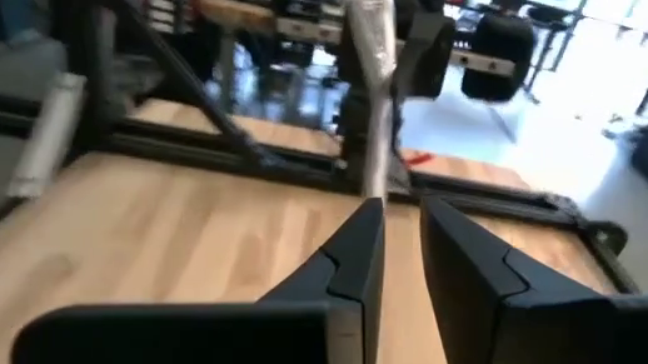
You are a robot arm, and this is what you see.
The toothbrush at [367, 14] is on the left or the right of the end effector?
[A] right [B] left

[B]

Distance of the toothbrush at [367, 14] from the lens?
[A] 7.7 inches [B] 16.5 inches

[A]

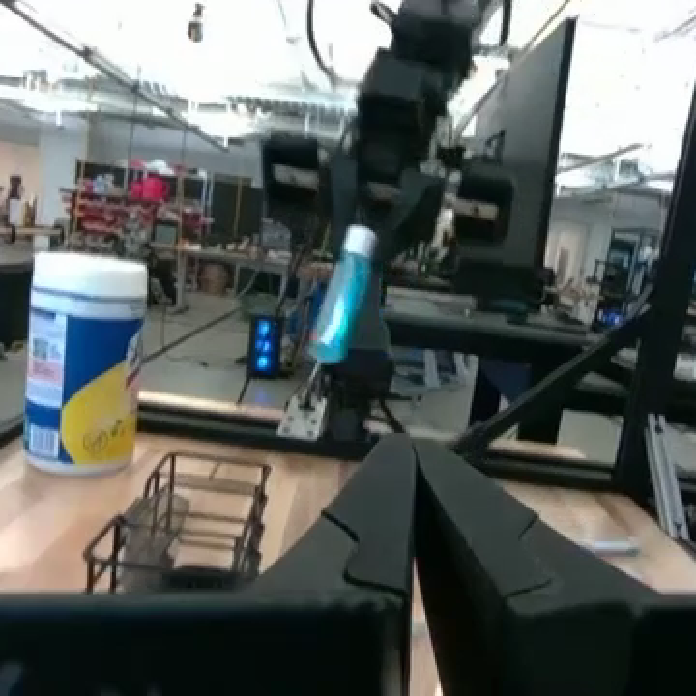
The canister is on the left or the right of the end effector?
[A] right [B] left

[B]

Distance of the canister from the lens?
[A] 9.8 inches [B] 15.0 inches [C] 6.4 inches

[B]

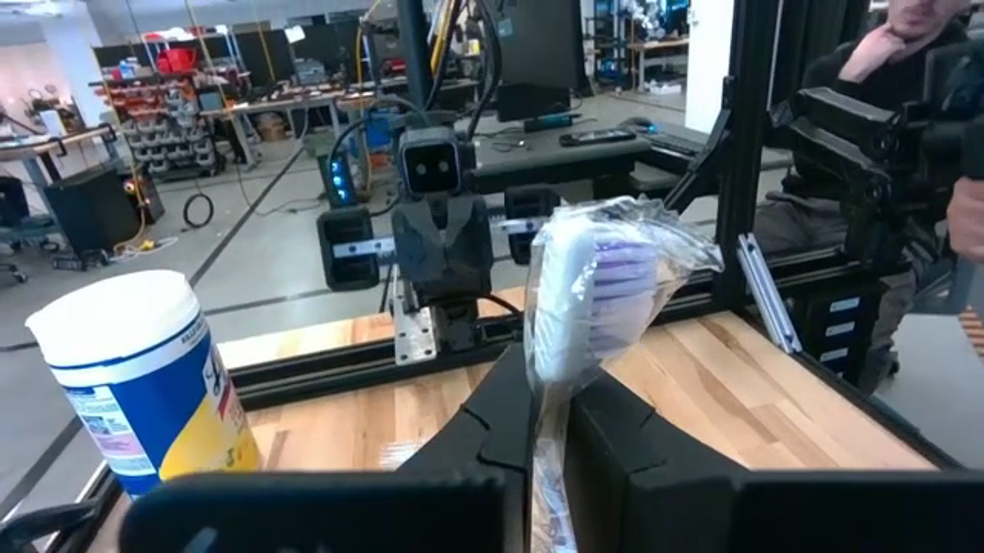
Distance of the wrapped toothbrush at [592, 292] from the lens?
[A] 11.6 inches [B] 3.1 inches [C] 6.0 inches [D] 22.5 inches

[B]

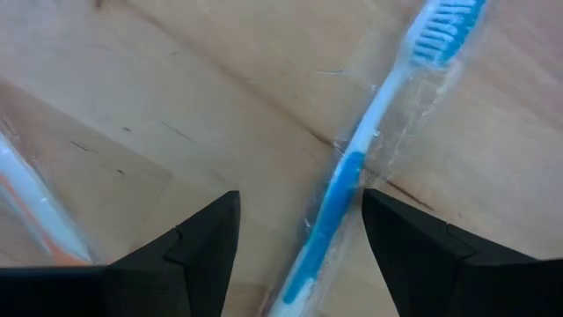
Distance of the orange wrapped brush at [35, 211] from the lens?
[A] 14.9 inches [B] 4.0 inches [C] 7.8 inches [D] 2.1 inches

[B]

